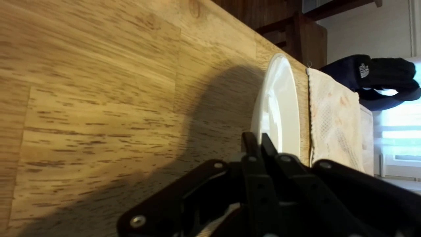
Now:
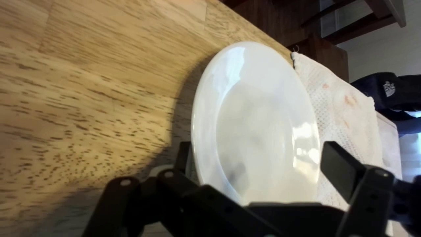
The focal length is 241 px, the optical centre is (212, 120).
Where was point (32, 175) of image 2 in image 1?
hidden
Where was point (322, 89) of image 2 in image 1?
[327, 98]
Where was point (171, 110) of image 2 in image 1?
[239, 136]
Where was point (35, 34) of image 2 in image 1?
[169, 100]
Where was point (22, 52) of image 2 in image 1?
[165, 115]
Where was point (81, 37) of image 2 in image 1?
[191, 94]
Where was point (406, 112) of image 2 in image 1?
[374, 90]
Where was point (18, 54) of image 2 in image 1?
[163, 117]
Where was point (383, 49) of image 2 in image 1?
[358, 26]
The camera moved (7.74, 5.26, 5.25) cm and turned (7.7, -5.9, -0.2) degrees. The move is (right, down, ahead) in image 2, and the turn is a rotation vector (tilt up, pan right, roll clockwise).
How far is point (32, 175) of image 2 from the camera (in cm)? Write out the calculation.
Match in image 1: hidden, so can't triangulate
Depth ≈ 11.4 cm
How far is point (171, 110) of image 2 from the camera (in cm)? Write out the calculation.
Match in image 1: (239, 136)
Lens distortion: small
Without the rotation = (239, 136) rotated by (-7.7, 5.9, 0.2) degrees = (265, 170)
Disparity in x = 265 - 171 = 94 px
Pixels from centre = 265 - 212 = 53 px
Depth = (focal length × move right - pixels from centre × move ahead) / disparity = (241 × 7.74 - 53 × 5.25) / 94 = (1865.34 - 278.25) / 94 = 1587.09 / 94 = 16.9 cm
